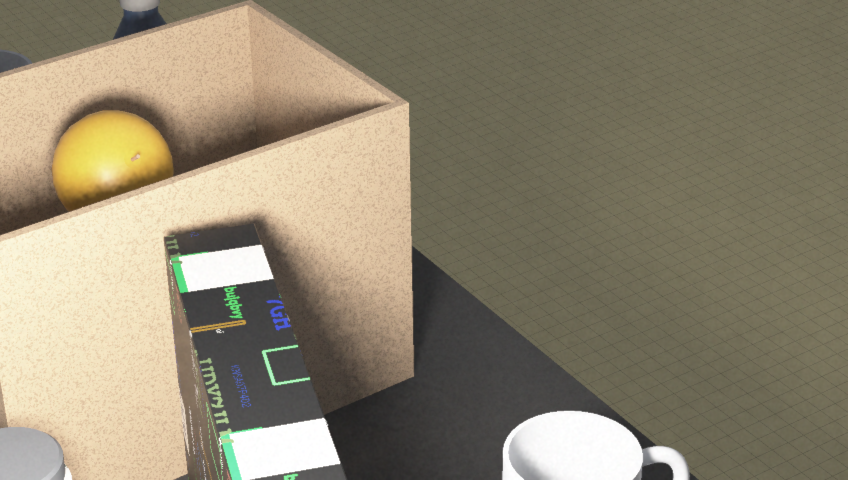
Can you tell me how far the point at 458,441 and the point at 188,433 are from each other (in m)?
0.204

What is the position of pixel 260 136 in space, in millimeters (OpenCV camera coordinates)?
(-123, -78, 1378)

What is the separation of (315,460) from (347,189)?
31.5cm

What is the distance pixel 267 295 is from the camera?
1042mm

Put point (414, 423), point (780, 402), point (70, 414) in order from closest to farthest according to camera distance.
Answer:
point (70, 414)
point (414, 423)
point (780, 402)

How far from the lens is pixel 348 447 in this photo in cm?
124.3

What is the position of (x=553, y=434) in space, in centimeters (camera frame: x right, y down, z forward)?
(8.0, 12.1, 114.0)

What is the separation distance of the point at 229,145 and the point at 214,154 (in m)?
0.014

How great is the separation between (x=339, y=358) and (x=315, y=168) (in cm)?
15.4

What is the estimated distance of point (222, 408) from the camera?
95.3 cm

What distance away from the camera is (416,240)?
2775 millimetres

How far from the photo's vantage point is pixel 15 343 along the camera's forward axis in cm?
109.3

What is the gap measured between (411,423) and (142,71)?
312 millimetres

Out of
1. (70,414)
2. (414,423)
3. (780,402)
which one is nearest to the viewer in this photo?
(70,414)

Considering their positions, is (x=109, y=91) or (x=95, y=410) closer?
(x=95, y=410)

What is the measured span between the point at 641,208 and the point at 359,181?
1690mm

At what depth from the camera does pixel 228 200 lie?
3.744ft

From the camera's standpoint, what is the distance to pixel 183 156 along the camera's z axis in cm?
135.1

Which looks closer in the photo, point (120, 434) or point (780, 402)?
point (120, 434)

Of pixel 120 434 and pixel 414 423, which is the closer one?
pixel 120 434

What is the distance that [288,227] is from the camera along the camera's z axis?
3.872 feet

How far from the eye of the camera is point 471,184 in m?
2.915

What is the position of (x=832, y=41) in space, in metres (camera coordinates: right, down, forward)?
(0.742, -0.360, 3.335)
